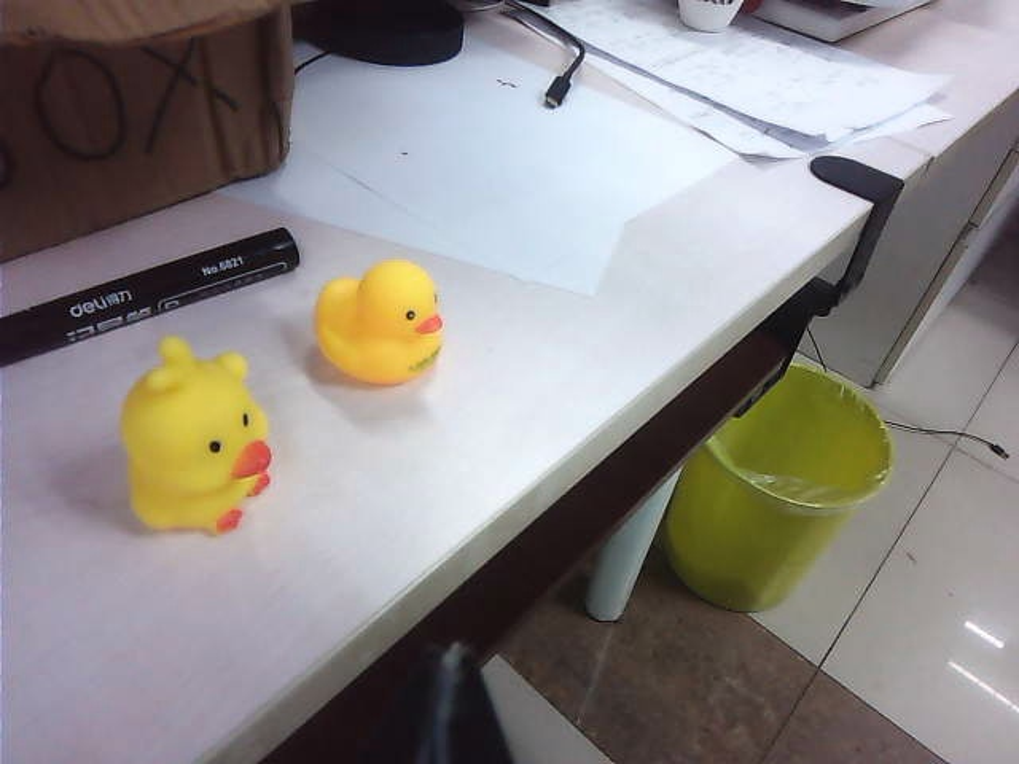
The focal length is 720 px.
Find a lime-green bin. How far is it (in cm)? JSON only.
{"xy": [782, 500], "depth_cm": 81.6}
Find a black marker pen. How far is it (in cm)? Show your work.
Location: (144, 295)
Edge pixels: (138, 273), (152, 315)
Size in pixels = sqrt((152 - 138)**2 + (315 - 273)**2) = 44 px
Physical size ~ 1.7 cm
Distance from the camera = focal length * physical size / size in pixels = 720 * 1.7 / 44 = 27.8 cm
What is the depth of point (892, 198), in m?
0.424
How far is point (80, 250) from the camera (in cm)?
31.3
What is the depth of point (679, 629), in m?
0.970
